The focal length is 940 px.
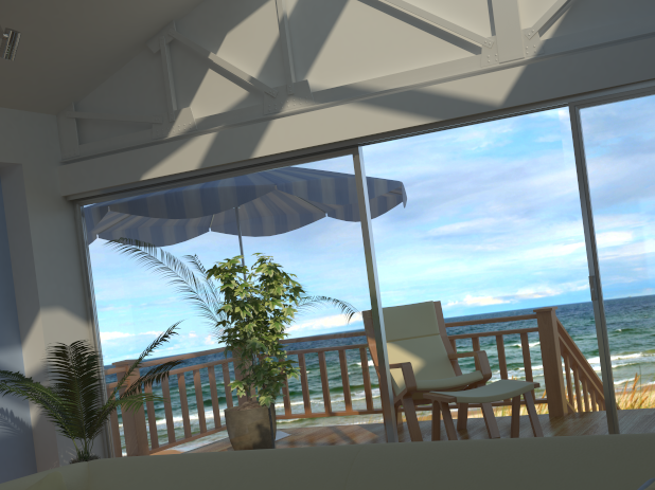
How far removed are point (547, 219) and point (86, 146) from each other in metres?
6.60

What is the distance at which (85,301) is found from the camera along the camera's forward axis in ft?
21.5

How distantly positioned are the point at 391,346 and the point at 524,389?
4.78 feet

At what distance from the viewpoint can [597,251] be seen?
4795 millimetres

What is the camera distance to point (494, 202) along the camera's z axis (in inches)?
457

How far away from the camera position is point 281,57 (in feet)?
18.9

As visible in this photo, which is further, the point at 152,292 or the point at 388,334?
the point at 388,334

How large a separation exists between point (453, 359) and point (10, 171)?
333cm

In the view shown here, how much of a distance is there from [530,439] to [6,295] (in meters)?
4.47

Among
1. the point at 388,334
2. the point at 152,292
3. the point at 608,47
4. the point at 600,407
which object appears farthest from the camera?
the point at 600,407

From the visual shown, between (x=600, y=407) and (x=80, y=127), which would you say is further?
(x=600, y=407)

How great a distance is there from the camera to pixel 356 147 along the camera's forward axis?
5.51m

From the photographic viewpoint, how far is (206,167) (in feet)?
19.4

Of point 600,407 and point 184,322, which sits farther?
point 600,407

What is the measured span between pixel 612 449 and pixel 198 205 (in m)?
4.05

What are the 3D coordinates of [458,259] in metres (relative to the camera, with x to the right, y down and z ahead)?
(1.64, 0.19, 11.69)

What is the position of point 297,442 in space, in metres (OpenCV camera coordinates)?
(-0.18, 1.22, 5.77)

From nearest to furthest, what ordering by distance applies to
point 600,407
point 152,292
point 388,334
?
point 152,292 < point 388,334 < point 600,407

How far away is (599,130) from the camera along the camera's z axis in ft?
15.7

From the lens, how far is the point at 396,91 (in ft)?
17.6

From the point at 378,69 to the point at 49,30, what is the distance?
6.23ft

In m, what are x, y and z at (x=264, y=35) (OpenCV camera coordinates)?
(-0.37, -1.27, 5.80)

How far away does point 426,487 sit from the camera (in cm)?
263
